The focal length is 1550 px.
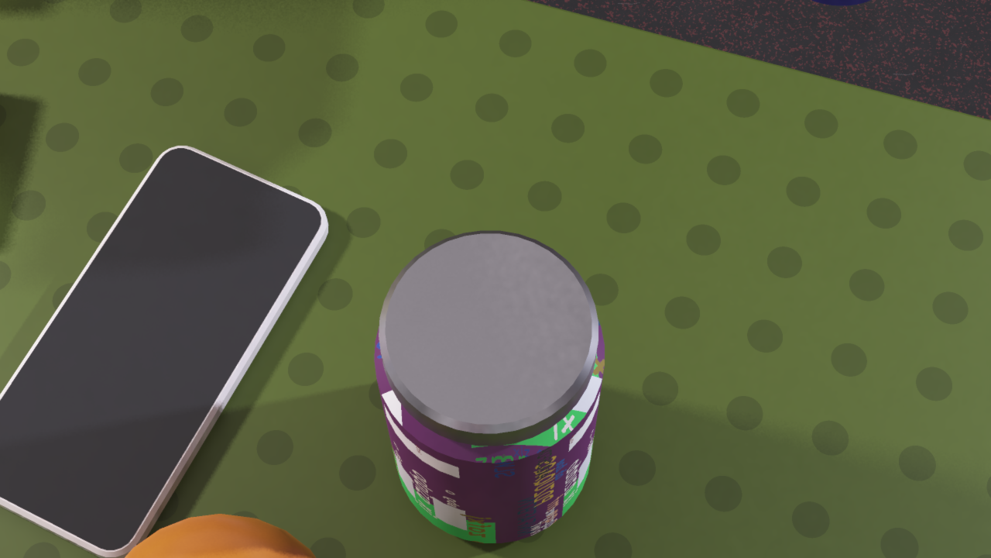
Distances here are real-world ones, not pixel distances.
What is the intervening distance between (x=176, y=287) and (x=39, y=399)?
0.062 meters

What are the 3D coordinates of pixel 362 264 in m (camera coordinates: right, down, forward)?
(-0.050, -0.005, 0.579)

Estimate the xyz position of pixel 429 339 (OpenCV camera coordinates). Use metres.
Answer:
(-0.019, 0.017, 0.441)

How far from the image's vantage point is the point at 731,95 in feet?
1.993

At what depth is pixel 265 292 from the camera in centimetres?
56.5

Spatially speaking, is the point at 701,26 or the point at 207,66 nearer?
the point at 207,66

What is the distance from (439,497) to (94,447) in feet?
0.432

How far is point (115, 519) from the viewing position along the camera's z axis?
0.530 meters

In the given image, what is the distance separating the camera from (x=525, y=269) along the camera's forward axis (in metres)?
0.450

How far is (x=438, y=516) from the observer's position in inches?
20.32

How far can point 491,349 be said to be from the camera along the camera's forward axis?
440 mm

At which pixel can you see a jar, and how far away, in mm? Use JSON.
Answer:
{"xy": [490, 384], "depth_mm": 435}

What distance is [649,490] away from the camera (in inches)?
21.31

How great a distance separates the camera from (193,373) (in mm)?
552

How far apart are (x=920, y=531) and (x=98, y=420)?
0.289 metres

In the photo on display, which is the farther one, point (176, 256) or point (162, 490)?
point (176, 256)

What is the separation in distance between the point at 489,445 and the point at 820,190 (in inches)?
8.31

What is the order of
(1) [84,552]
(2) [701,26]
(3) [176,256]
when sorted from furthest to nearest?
1. (2) [701,26]
2. (3) [176,256]
3. (1) [84,552]
